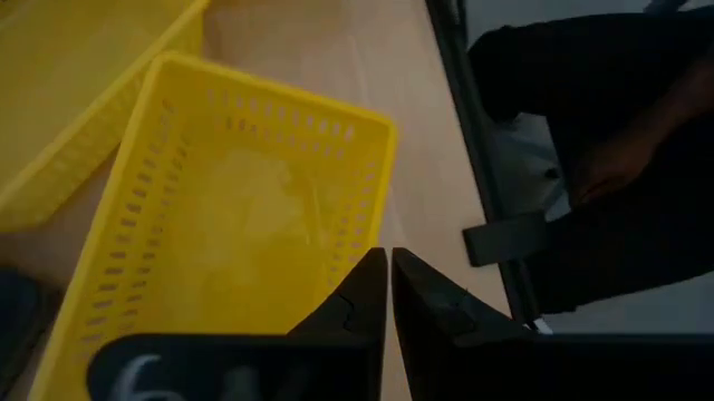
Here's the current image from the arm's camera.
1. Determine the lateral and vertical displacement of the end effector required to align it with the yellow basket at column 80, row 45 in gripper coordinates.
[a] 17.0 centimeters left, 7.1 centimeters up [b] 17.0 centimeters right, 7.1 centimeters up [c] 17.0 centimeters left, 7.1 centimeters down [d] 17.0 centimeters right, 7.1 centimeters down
a
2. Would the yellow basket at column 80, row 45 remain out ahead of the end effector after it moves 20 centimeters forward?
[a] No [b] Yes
a
